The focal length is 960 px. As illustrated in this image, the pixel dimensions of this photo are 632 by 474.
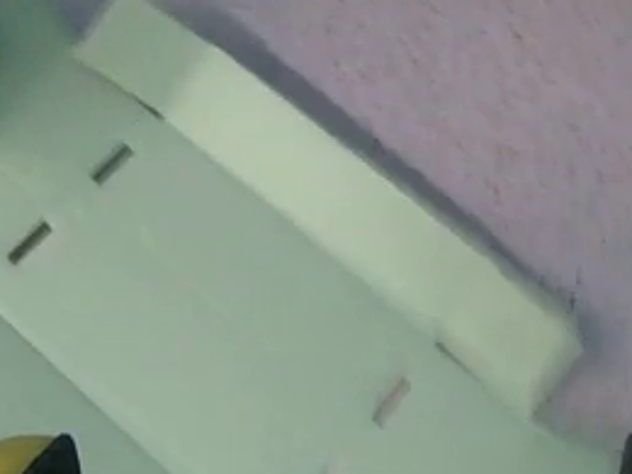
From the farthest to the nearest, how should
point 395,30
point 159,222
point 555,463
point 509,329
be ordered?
point 395,30, point 159,222, point 509,329, point 555,463

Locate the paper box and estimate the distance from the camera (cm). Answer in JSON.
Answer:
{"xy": [212, 336], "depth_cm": 38.1}

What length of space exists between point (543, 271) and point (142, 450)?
0.568 ft

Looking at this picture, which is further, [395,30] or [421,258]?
[395,30]

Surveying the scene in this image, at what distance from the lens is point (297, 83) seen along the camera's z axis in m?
0.442

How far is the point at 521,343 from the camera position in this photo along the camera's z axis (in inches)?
14.89

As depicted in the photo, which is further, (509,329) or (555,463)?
(509,329)

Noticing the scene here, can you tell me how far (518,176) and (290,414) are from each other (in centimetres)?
14.5

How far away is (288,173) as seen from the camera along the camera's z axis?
40.8 cm

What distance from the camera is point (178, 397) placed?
36.9 centimetres

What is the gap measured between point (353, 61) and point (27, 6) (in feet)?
0.523

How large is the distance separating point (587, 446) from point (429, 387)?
61mm

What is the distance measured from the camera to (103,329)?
0.382 m

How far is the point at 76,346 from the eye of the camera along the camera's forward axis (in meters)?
0.379

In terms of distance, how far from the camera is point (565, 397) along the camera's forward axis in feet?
1.209

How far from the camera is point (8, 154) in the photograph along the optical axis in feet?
1.366

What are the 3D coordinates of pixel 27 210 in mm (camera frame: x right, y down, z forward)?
(-122, -12, 406)

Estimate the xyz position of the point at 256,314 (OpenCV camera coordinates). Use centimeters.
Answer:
(-2.3, 3.0, 38.6)
